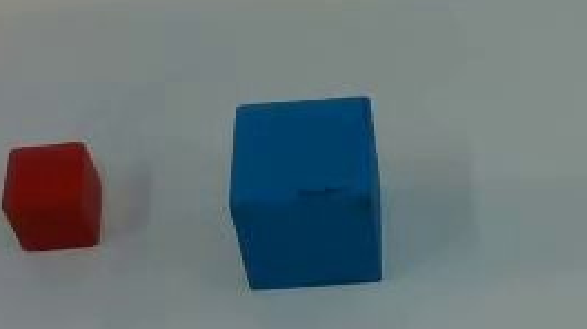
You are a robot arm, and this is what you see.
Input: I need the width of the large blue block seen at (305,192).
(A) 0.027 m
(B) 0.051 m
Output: (B) 0.051 m
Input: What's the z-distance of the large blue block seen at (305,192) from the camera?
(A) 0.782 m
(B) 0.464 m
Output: (B) 0.464 m
